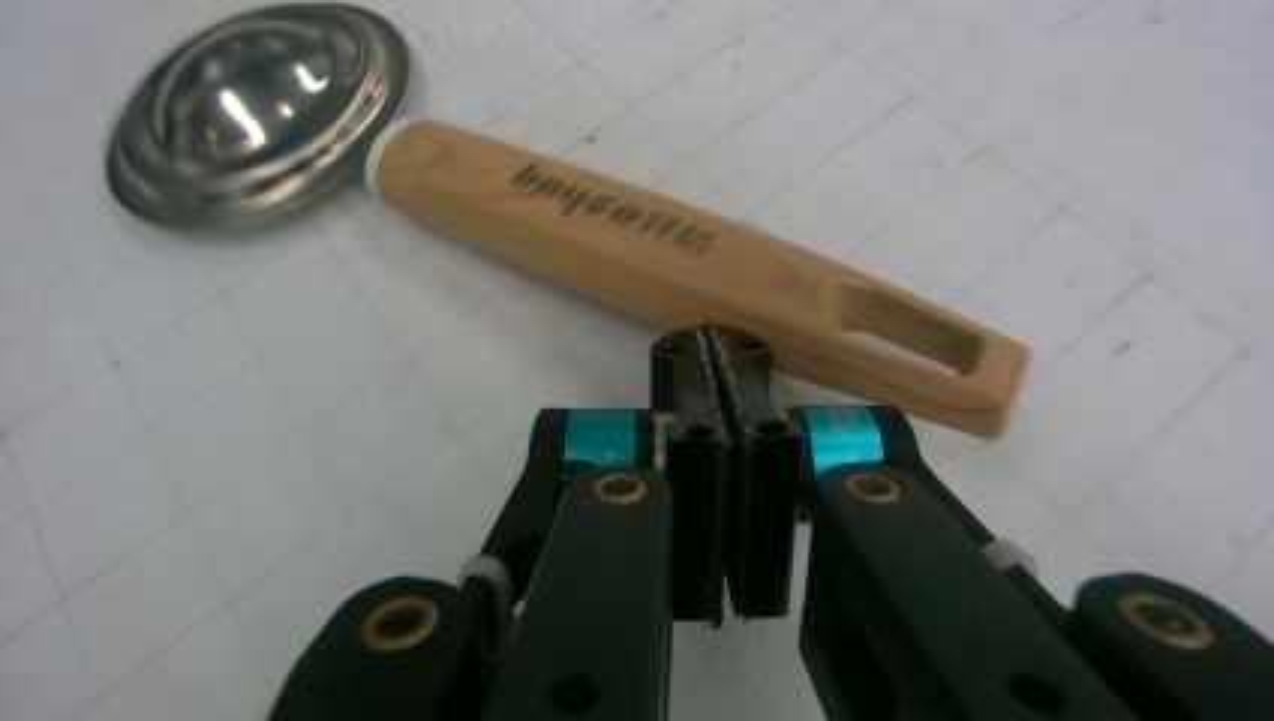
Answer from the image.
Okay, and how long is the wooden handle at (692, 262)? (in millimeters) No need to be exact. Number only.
122

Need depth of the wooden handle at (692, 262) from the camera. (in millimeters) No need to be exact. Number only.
110

